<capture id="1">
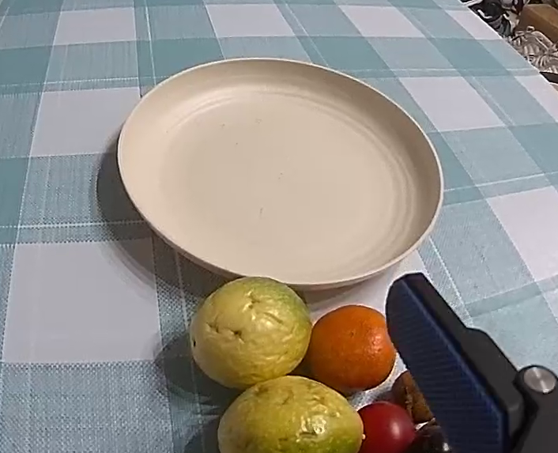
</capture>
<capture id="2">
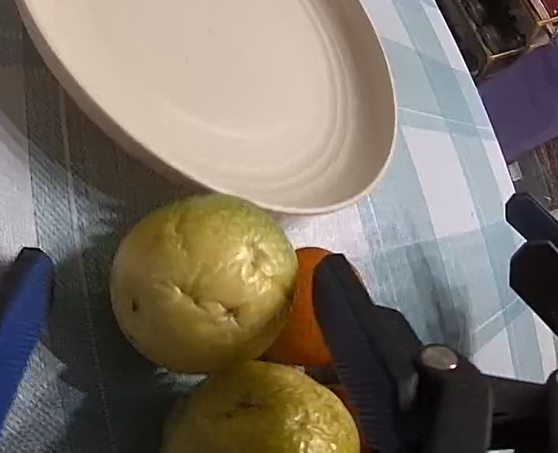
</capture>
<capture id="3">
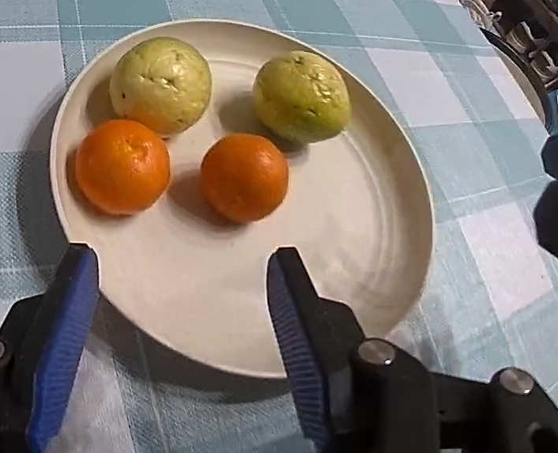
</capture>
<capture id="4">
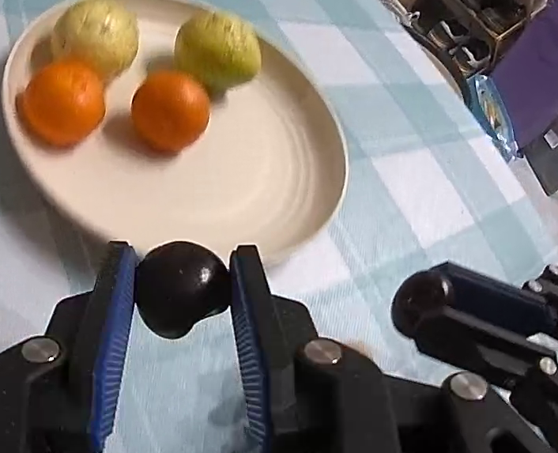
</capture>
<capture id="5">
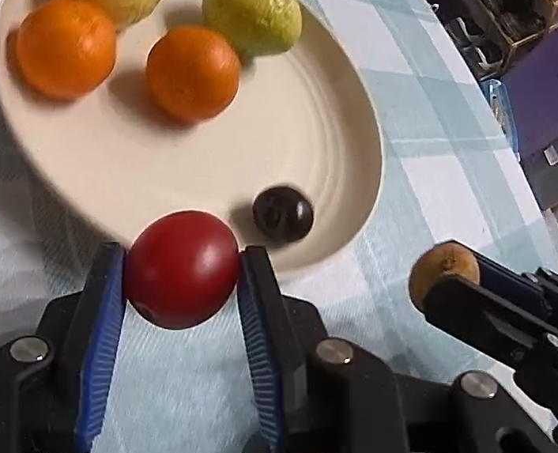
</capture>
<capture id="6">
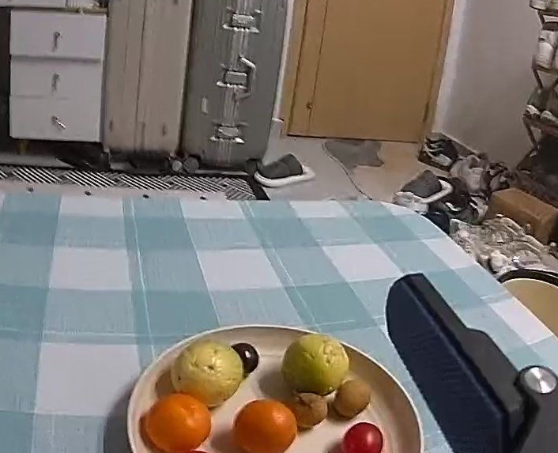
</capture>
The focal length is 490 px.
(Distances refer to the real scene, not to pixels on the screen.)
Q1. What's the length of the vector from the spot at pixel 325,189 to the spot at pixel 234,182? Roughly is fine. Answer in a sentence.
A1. It's about 15 inches.

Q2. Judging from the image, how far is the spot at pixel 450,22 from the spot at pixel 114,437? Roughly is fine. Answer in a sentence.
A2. It comes to 109 inches.

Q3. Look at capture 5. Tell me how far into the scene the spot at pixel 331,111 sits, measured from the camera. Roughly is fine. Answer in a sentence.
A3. The spot at pixel 331,111 sits about 12 inches away.

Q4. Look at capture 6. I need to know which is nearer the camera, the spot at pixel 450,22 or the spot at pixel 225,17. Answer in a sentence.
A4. The closer one is the spot at pixel 225,17.

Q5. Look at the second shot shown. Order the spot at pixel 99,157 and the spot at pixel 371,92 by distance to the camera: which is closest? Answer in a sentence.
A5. The nearer one is the spot at pixel 99,157.

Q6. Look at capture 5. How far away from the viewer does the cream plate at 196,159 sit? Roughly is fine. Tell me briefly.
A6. About 9 inches from the camera.

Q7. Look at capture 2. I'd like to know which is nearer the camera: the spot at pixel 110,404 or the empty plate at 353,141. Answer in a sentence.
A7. That would be the spot at pixel 110,404.

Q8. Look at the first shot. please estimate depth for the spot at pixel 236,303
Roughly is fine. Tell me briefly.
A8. About 8 inches from the camera.

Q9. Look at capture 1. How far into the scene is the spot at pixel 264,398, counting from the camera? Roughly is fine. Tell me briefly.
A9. 7 inches or so.

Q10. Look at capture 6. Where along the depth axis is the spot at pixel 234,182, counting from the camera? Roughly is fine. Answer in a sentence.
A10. Its depth is about 76 inches.

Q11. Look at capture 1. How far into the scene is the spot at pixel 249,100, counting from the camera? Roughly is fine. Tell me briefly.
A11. About 15 inches.

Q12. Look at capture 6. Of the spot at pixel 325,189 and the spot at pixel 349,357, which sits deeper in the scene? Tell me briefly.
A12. Probably the spot at pixel 325,189.

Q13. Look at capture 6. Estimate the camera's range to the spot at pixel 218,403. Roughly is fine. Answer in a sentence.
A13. It's about 14 inches away.

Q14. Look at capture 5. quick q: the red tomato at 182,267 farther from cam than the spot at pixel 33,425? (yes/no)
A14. yes

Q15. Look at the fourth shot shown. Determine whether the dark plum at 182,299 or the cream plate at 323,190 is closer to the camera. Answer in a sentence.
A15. The dark plum is closer to the camera.

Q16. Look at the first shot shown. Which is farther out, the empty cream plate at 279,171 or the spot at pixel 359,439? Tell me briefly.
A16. Probably the empty cream plate at 279,171.

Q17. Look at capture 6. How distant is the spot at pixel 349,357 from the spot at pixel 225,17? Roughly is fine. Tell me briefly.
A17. About 64 inches, straight-line.

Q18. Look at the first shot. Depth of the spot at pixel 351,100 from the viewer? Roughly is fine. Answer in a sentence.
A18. It's roughly 15 inches from the lens.

